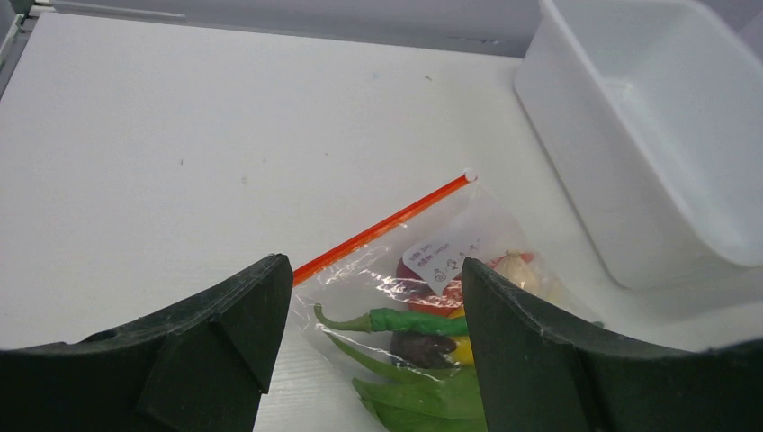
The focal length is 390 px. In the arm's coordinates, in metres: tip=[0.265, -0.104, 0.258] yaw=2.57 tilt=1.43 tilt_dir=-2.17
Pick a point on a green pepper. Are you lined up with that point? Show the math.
Green pepper: pixel (382, 319)
Where the gripper would land if lowered vertically: (327, 375)
Gap right in the image ≈ 0.043 m
Gap up in the image ≈ 0.041 m
Image right, in the arm's axes = (cos(yaw), sin(yaw)) = (cos(2.57), sin(2.57)) = (-0.841, 0.541)
Image up, in the arm's axes = (-sin(yaw), cos(yaw)) = (-0.541, -0.841)
Move = gap right × image right + gap up × image up = 0.043 × (-0.841, 0.541) + 0.041 × (-0.541, -0.841) = (-0.058, -0.011) m
Target = tip + move = (0.265, -0.104) + (-0.058, -0.011) = (0.207, -0.115) m
Length of the move = √((-0.058)² + (-0.011)²) = 0.059 m
Lined up (within 0.02 m)? 0.059 ≥ 0.02, so no
